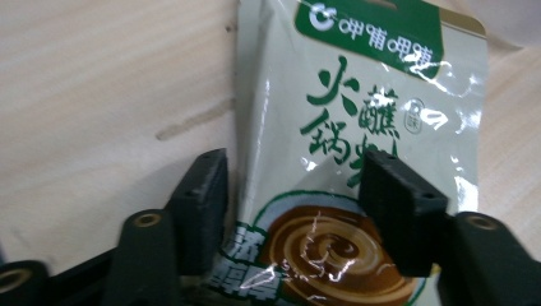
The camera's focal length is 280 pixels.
**From the camera's point of view, is the point at (x=257, y=282) or the tabletop at (x=96, y=96) farther away?
A) the point at (x=257, y=282)
B) the tabletop at (x=96, y=96)**
B

**How far off is the sauce pouch at (x=357, y=158) from the tabletop at (x=96, y=96)?
A) 29.7 centimetres
B) 18.2 centimetres
C) 11.1 centimetres**
C

**Determine whether the sauce pouch at (x=357, y=158) is positioned at a distance of less than 13 centimetres from the camera.
A) No
B) Yes**
B

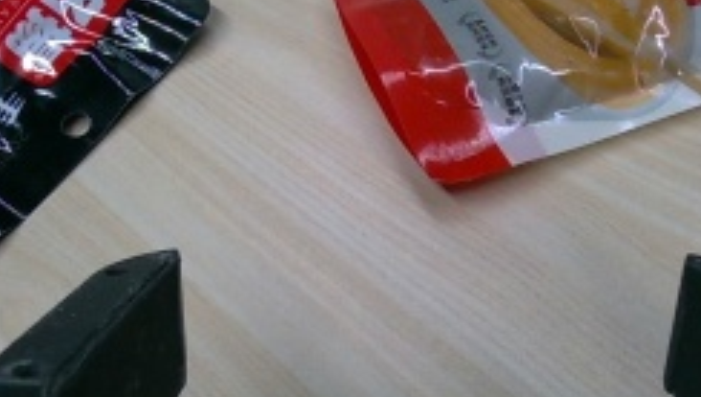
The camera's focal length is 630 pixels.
**How far off is the red-and-white noodle pouch at (x=619, y=21) from the point at (x=481, y=153)?
A) 1.8 centimetres
B) 5.4 centimetres
C) 3.1 centimetres
D) 9.4 centimetres**
B

**Determine whether the red-and-white noodle pouch at (x=619, y=21) is positioned at a distance of less than 7.7 centimetres from the camera.
A) No
B) Yes**
A

